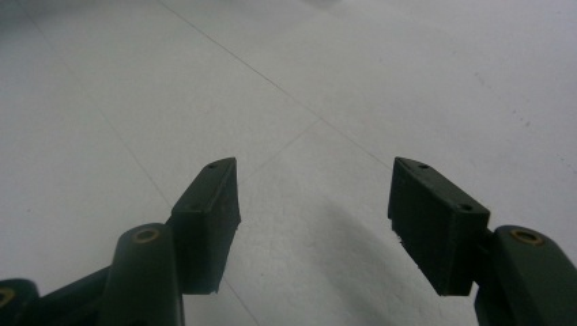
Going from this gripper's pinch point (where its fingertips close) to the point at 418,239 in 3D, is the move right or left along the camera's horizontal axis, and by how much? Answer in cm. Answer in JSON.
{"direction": "right", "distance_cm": 2.8}

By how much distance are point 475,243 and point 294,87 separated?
14.0 centimetres

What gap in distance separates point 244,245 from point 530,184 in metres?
0.138

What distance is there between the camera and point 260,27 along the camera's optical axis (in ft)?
0.725

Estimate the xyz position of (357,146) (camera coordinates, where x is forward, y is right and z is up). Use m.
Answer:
(0.160, 0.037, 0.009)

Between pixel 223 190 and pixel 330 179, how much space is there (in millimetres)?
79

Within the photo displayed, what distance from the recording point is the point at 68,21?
0.256 metres

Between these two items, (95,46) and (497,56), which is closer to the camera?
(497,56)

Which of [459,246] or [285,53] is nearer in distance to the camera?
[459,246]

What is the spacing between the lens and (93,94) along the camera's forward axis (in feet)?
0.662

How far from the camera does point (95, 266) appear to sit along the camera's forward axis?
0.458ft

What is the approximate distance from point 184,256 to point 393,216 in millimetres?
66

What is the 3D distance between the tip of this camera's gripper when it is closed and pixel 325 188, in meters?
0.038

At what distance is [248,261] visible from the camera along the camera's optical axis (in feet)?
0.439

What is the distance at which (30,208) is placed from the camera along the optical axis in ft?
0.525

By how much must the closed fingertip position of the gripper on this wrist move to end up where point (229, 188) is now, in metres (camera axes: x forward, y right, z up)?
(-0.024, -0.026, -0.001)

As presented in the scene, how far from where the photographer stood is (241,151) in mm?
165

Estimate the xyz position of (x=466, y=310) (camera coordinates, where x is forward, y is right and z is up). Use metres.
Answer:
(0.115, 0.070, -0.058)

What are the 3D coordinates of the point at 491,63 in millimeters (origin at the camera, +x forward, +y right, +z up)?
(181, 125, 61)

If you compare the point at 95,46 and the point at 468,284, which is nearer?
the point at 468,284

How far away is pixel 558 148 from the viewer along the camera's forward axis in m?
0.146

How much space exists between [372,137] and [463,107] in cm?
5.6

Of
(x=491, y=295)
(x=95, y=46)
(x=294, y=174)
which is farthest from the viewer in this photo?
(x=95, y=46)

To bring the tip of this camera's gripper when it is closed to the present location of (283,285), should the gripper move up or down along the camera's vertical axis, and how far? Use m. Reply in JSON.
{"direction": "down", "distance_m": 0.047}

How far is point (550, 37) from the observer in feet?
0.612

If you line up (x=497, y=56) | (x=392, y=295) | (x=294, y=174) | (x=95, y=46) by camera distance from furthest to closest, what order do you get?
(x=95, y=46)
(x=497, y=56)
(x=294, y=174)
(x=392, y=295)
